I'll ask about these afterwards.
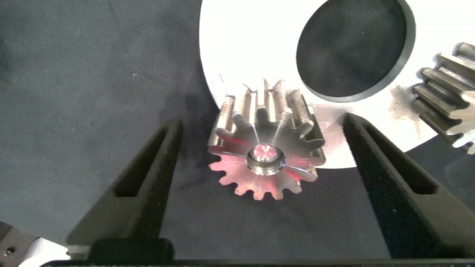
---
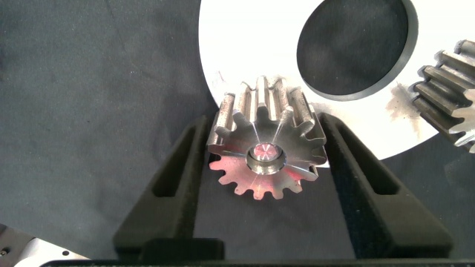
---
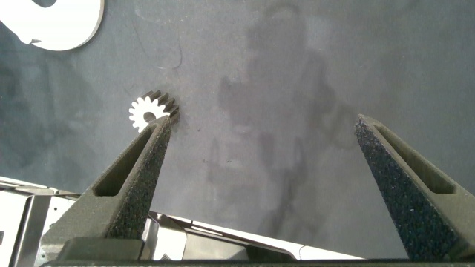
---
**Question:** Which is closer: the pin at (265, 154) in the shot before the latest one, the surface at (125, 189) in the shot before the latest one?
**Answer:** That's the pin at (265, 154) in the shot before the latest one.

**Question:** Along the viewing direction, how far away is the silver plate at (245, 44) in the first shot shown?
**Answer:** Looks like 0.110m.

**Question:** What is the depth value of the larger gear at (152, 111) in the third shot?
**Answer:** That's 0.275m.

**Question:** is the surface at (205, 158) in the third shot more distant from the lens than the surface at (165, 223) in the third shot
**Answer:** No

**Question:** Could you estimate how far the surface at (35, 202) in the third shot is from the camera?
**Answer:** The depth is 0.464m.

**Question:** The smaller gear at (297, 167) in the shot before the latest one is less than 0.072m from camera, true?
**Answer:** No

